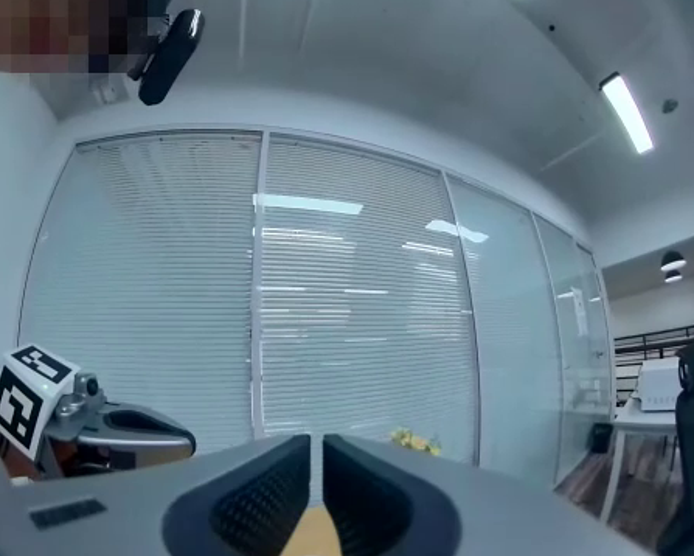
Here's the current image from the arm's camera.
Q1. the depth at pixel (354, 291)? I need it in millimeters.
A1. Around 1009 millimeters.

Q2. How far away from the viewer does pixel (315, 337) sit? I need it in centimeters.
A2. Around 88.7 centimeters.

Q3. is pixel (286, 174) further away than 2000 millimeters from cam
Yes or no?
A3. No.

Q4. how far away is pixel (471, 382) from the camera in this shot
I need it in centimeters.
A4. Around 110.1 centimeters.

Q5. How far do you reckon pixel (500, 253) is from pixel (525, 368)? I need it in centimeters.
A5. Around 77.6 centimeters.

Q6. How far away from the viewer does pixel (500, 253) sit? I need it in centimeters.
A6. Around 150.0 centimeters.

